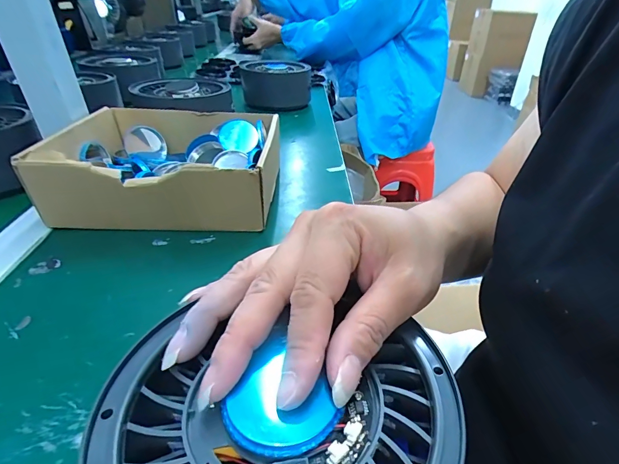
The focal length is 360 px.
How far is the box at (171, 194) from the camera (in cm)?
39.8
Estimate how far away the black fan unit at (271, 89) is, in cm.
74.2
